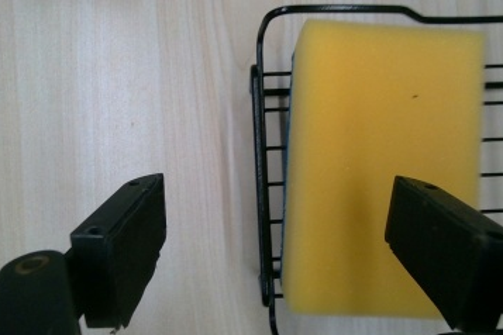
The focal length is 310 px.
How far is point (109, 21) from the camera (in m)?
0.178
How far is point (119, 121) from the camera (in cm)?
17.7
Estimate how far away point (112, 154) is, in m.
0.177
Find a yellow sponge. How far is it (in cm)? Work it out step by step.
Location: (388, 80)
Edge pixels: (375, 313), (390, 27)
Size in the image = sqrt((390 - 375)**2 + (313 - 27)**2) = 286 px
Physical size ~ 11.2 cm
Depth = focal length * physical size / size in the image = 310 * 11.2 / 286 = 12.1 cm
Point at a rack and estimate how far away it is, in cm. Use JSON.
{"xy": [281, 95], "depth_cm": 17.9}
